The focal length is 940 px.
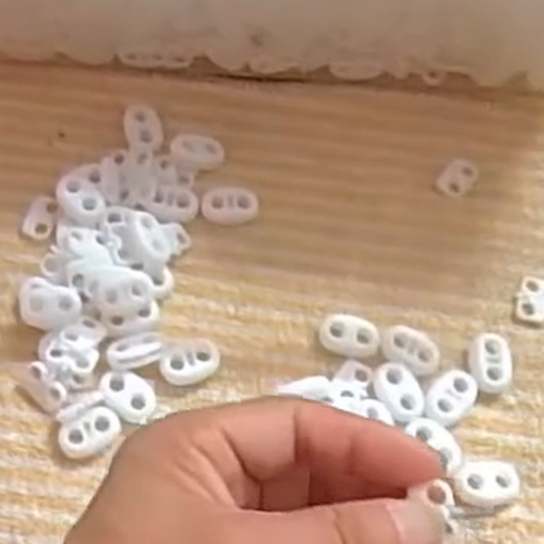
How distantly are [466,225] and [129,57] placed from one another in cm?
15.2

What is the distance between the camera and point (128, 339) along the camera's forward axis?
0.34 m

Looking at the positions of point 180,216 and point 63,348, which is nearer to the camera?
point 63,348

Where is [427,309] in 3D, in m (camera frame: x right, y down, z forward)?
(0.059, 0.014, 0.371)

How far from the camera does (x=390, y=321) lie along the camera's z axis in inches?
14.45

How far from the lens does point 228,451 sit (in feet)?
0.87

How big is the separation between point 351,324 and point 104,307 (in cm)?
9.3

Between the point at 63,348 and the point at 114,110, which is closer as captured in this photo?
the point at 63,348

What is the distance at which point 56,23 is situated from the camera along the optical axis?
357 millimetres

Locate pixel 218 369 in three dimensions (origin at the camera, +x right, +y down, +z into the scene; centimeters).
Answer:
(-2.0, 3.6, 34.7)

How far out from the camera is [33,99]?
0.39 metres

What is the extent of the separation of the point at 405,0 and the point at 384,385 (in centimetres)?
14.2

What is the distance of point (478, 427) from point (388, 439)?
96 millimetres

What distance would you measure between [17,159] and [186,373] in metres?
0.11

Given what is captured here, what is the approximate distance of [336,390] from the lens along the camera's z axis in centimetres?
34.9

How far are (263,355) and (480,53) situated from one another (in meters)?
0.15

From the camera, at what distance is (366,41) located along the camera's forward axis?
374mm

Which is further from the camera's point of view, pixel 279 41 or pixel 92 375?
pixel 279 41

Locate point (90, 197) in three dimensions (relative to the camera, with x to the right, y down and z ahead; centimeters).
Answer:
(-7.0, -2.9, 35.9)

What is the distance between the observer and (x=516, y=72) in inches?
15.66

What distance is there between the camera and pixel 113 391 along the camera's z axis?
1.097 feet
